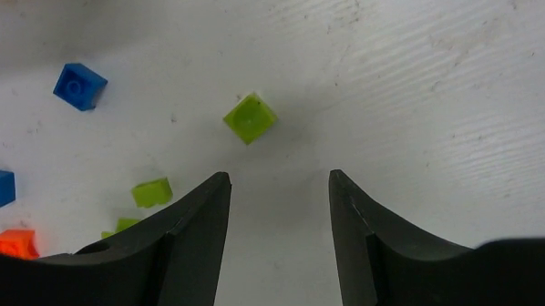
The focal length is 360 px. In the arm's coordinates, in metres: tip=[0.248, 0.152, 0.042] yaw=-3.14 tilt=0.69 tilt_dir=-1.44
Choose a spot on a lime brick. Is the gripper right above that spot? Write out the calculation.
Lime brick: pixel (250, 117)
Going straight down, the gripper lands at: (285, 164)
Gap right in the picture: about -0.014 m
Gap up in the picture: about 0.024 m
Picture right, in the arm's axes = (cos(yaw), sin(yaw)) = (cos(-3.14), sin(-3.14)) = (-1.000, -0.002)
Picture up, in the arm's axes = (-sin(yaw), cos(yaw)) = (0.002, -1.000)
Move = gap right * picture right + gap up * picture up = -0.014 * (-1.000, -0.002) + 0.024 * (0.002, -1.000) = (0.014, -0.024) m
Goal = tip + move = (0.248, 0.152) + (0.014, -0.024) = (0.262, 0.128) m
Length of the move = sqrt(0.014^2 + (-0.024)^2) = 0.028 m
Lined up (within 0.02 m)? 0.028 >= 0.02, so no
